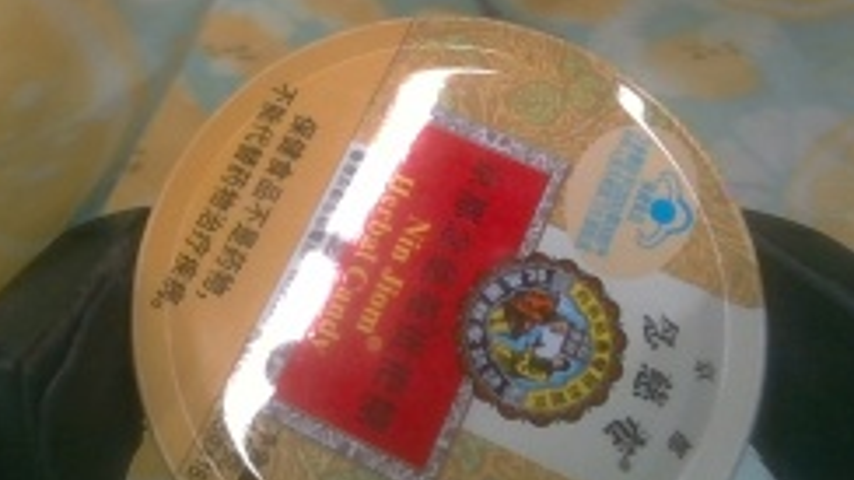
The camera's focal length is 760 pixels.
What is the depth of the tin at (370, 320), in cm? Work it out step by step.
Physical size: about 6.1 cm
Edges: (134, 320), (757, 320)
Size in the image = 757 - 134 = 623 px
Distance from the camera = focal length * physical size / size in the image = 760 * 6.1 / 623 = 7.4 cm
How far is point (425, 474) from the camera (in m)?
0.069
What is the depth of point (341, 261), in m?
0.075
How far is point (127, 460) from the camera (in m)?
0.081
